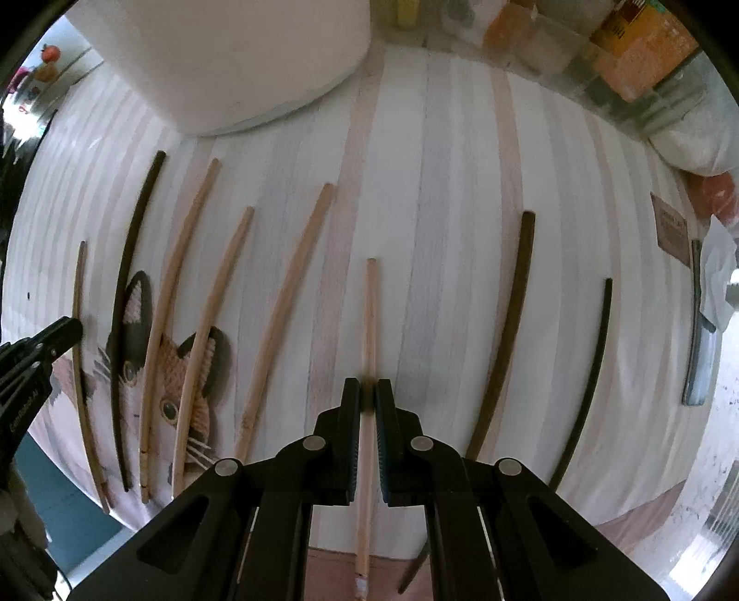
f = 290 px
i need the depth for the spot at [509, 315]
Spell it out.
Answer: four inches
How far apart, point to point, are the spot at [536, 457] and the spot at [540, 349]? Spell it out.
Answer: two inches
camera to the spot at [592, 270] distance pls
Spell it out.
Answer: four inches
How far is the spot at [169, 444] from me, looking through this camera? Spell it out.
Answer: four inches
